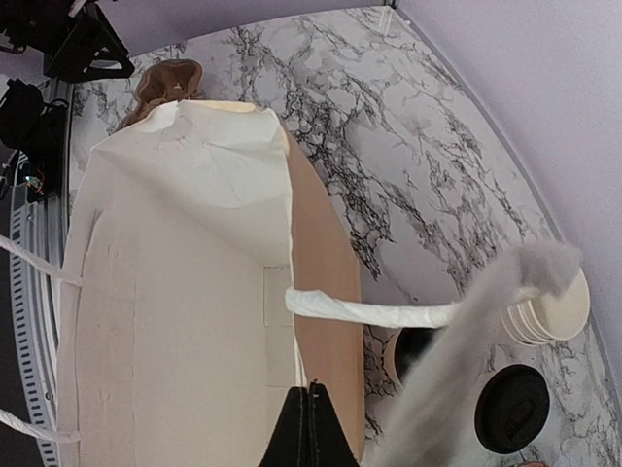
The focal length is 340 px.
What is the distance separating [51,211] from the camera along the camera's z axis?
418 millimetres

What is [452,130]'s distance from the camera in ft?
1.640

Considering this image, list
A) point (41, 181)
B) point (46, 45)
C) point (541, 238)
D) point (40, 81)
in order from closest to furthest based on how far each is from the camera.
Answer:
1. point (46, 45)
2. point (41, 181)
3. point (541, 238)
4. point (40, 81)

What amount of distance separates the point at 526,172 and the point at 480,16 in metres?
0.292

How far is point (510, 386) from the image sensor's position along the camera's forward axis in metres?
0.243

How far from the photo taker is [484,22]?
45.5 cm

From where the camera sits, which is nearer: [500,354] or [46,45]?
[46,45]

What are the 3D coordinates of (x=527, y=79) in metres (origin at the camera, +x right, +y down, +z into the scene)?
(0.365, -0.247, 0.424)

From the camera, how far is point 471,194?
1.500ft

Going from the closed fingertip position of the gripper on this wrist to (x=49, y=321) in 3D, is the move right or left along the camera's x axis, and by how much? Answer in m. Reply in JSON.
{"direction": "left", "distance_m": 0.351}

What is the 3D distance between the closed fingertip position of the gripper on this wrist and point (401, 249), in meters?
0.351

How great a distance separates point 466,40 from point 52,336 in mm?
838

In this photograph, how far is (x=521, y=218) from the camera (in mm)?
447

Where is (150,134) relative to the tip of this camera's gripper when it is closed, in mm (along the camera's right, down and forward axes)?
(-80, -102, 64)

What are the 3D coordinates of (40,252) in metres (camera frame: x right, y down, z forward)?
(-0.392, 0.032, 0.394)

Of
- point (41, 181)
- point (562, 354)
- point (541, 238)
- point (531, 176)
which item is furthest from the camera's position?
point (531, 176)

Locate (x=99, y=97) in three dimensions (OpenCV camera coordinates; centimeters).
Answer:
(-37.3, -24.4, 50.4)

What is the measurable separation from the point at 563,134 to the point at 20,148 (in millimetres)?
848

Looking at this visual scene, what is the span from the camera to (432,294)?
1.308 ft

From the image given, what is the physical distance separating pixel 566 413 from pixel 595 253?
0.249 m

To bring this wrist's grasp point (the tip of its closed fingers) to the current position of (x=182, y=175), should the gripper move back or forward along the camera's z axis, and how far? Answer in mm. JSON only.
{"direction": "forward", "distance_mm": 98}

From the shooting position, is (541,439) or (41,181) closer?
(541,439)

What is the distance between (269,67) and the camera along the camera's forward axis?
1.749 ft

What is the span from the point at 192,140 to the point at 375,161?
1.145 feet

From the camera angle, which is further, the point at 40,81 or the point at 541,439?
the point at 40,81

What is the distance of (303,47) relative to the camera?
558mm

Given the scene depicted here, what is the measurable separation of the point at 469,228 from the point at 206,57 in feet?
1.734
